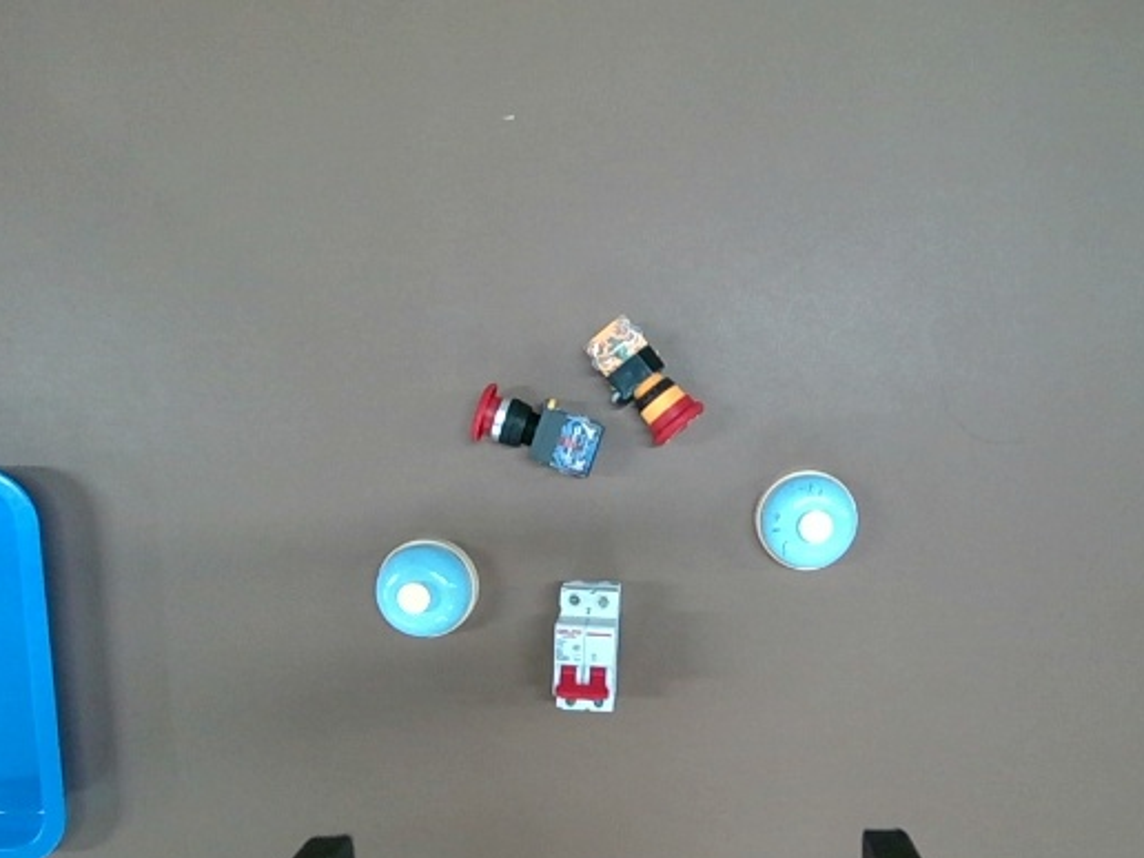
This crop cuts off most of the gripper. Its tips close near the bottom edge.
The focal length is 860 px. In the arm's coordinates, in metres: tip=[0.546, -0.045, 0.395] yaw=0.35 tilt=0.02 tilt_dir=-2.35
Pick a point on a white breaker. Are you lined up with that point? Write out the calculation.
White breaker: at (588, 619)
Where the gripper would land: (655, 550)
Gap right in the picture: about -0.040 m
Gap up in the picture: about -0.034 m
Picture right, in the arm's axes = (cos(yaw), sin(yaw)) = (cos(0.35), sin(0.35)) = (0.939, 0.343)
Picture up, in the arm's axes = (-sin(yaw), cos(yaw)) = (-0.343, 0.939)
Move = gap right * picture right + gap up * picture up = -0.040 * (0.939, 0.343) + (-0.034) * (-0.343, 0.939) = (-0.026, -0.046) m
Goal = tip + move = (0.546, -0.045) + (-0.026, -0.046) = (0.520, -0.091) m
Distance to move = sqrt((-0.026)^2 + (-0.046)^2) = 0.053 m
Lined up (within 0.02 m)? 0.053 >= 0.02, so no
